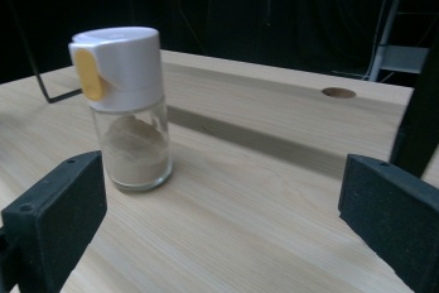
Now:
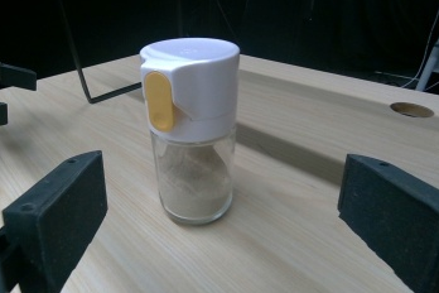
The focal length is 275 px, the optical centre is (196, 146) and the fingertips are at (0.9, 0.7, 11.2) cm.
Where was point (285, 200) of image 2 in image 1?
[221, 167]
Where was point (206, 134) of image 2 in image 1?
[134, 103]
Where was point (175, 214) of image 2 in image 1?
[119, 181]
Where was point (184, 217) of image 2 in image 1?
[127, 185]
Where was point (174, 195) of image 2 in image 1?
[116, 163]
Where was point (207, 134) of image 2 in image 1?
[135, 103]
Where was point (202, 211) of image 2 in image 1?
[143, 177]
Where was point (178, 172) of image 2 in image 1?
[120, 142]
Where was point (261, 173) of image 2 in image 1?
[202, 148]
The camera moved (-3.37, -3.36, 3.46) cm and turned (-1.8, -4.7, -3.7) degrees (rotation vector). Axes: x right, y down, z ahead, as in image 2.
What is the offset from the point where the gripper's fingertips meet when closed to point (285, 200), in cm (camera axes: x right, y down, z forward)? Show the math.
In image 1: (221, 167)
Lens distortion: small
Without the rotation = (221, 167) rotated by (1.8, 4.7, 3.7) degrees = (243, 161)
Disparity in x = 243 - 285 = -42 px
Pixels from centre = 243 - 196 = 47 px
Depth = (focal length · move right - pixels from centre · move ahead) / disparity = (275 · (-3.37) - 47 · 3.46) / (-42) = (-926.75 - 162.62) / (-42) = -1089.37 / (-42) = 25.9 cm
Right of the camera = (x - centre x) · depth / focal length = (285 - 196) · 25.9 / 275 = 8.4 cm
Down from the camera = (y - centre y) · depth / focal length = (200 - 146) · 25.9 / 275 = 5.1 cm
Offset = (right, down, depth) - fingertips = (8.4, 5.1, 25.9) - (0.9, 0.7, 11.2) = (7.5, 4.4, 14.7) cm
Between the fingers? no
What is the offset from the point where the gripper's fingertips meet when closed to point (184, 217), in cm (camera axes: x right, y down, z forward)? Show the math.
In image 1: (127, 185)
Lens distortion: small
Without the rotation = (127, 185) rotated by (1.8, 4.7, 3.7) degrees = (149, 172)
Disparity in y = 172 - 217 = -45 px
Pixels from centre = 172 - 146 = 26 px
Depth = (focal length · move down - pixels from centre · move ahead) / disparity = (275 · (-3.36) - 26 · 3.46) / (-45) = (-924 - 89.96) / (-45) = -1013.96 / (-45) = 22.5 cm
Right of the camera = (x - centre x) · depth / focal length = (184 - 196) · 22.5 / 275 = -1.0 cm
Down from the camera = (y - centre y) · depth / focal length = (217 - 146) · 22.5 / 275 = 5.8 cm
Offset = (right, down, depth) - fingertips = (-1.0, 5.8, 22.5) - (0.9, 0.7, 11.2) = (-1.9, 5.1, 11.3) cm
Between the fingers? no
